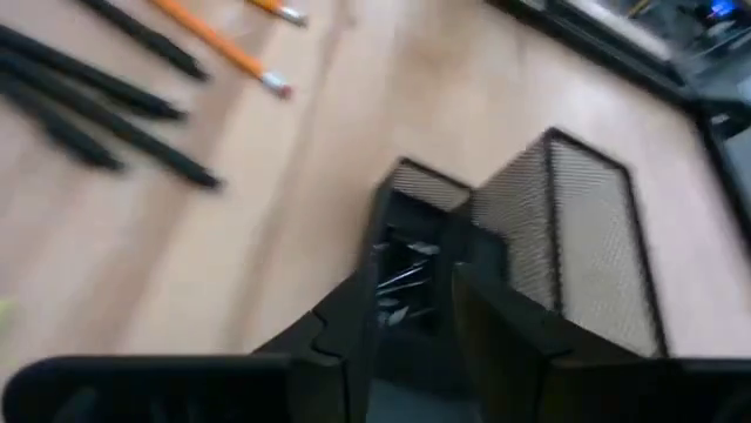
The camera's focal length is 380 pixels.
fingertip centering move for the black pen located at [149, 39] = left: 14.7 cm, then up: 7.4 cm
fingertip centering move for the orange pencil located at [247, 62] = left: 9.7 cm, then up: 6.1 cm
the orange pencil located at [247, 62] approach-axis distance ahead of gripper = 16.8 cm
